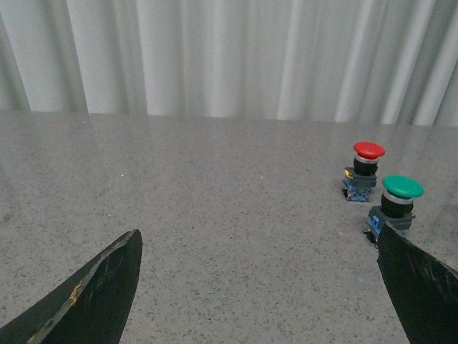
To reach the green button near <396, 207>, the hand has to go right.
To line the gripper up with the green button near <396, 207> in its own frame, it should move 16.1 cm right and 10.2 cm down.
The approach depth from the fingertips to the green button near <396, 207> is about 15.6 cm.
